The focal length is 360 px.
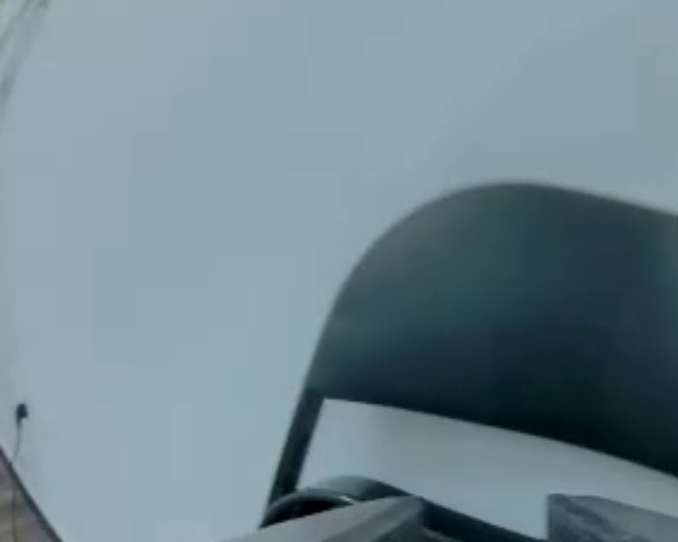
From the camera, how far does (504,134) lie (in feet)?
0.910

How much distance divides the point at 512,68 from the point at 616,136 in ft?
0.358

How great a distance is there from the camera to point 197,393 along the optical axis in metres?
0.448

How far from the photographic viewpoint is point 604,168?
232 millimetres

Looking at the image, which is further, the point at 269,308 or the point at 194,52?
the point at 194,52

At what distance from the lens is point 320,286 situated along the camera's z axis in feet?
1.179

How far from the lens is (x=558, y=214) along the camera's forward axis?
0.574 ft

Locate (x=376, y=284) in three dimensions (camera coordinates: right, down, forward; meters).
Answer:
(0.022, 0.008, 0.221)

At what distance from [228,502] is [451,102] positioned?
49.9 centimetres

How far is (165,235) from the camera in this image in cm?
49.5

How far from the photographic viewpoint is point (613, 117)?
0.753 ft

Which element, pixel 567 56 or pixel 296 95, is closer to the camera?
pixel 567 56

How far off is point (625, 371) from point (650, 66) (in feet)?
0.875

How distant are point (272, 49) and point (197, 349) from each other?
357 millimetres

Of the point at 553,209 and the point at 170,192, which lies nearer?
the point at 553,209

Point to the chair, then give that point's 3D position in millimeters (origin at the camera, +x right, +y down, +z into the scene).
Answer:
(601, 310), at (131, 18, 152)

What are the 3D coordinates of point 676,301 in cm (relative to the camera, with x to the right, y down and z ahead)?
(16.8, 1.1, 13.2)

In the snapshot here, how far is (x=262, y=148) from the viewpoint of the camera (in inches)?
16.32
